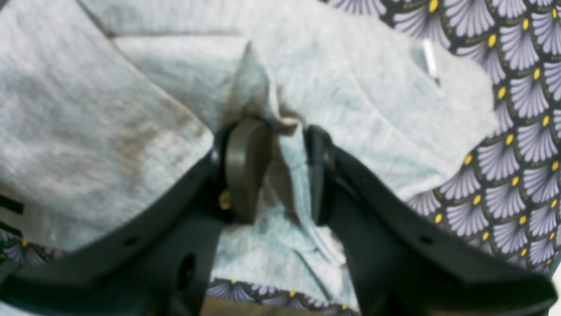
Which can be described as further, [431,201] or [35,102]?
[431,201]

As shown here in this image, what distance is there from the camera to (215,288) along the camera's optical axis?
14.8 cm

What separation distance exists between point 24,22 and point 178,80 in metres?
0.052

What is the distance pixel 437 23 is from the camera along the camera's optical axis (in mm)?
116

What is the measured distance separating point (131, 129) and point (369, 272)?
0.313ft

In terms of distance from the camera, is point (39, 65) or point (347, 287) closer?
point (39, 65)

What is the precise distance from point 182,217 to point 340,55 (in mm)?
78

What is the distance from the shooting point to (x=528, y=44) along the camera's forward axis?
0.124 m

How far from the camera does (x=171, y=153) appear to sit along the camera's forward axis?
95 mm

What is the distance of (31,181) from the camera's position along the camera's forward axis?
92 mm

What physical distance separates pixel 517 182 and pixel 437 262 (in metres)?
0.154

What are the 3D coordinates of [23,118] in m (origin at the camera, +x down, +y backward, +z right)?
(-0.014, -0.085, -0.092)

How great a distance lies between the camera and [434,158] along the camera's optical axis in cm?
10.8

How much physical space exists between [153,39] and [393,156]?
106 millimetres

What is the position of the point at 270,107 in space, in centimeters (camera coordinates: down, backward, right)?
(-2.0, -9.5, -0.4)

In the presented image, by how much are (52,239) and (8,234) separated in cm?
2.8

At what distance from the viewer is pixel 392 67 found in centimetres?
9.5

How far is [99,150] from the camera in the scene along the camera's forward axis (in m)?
0.092

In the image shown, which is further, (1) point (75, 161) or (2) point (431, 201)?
(2) point (431, 201)

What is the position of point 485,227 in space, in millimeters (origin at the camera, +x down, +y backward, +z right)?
(45, -155, 134)

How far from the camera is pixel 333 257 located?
0.401ft
